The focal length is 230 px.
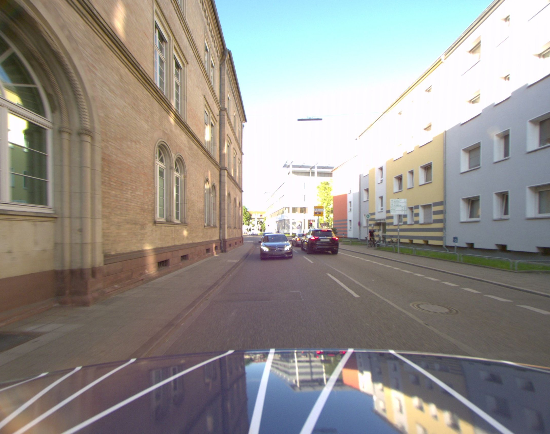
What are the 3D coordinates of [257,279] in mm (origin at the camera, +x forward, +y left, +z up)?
(8097, 608, -2234)

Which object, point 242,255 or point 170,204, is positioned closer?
point 170,204

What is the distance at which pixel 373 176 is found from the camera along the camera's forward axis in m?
23.8

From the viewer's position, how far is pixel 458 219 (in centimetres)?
1349

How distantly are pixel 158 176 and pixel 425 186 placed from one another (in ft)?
54.5

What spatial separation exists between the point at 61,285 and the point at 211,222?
9.81 metres

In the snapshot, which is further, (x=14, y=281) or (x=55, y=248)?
(x=55, y=248)

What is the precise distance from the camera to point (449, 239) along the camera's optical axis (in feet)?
46.0

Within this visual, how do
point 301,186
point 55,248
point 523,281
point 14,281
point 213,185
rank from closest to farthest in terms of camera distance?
point 14,281, point 55,248, point 523,281, point 213,185, point 301,186

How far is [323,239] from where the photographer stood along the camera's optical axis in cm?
1463

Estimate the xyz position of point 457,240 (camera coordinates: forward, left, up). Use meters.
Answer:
(12.84, -10.06, -1.33)

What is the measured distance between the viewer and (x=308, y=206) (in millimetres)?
72071

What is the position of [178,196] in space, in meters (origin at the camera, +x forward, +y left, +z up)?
(9.73, 4.05, 0.81)

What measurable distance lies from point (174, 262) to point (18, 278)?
4871 millimetres

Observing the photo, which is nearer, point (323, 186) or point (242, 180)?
point (242, 180)

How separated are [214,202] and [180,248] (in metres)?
6.41

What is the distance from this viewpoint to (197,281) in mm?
7466

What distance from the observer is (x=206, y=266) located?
10431mm

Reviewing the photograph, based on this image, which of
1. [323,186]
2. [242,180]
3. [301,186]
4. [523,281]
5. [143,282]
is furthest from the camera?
[301,186]

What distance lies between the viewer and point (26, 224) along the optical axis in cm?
383

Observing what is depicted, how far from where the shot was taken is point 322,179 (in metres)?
73.3

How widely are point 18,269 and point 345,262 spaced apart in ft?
36.7

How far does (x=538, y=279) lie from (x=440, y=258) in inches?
179
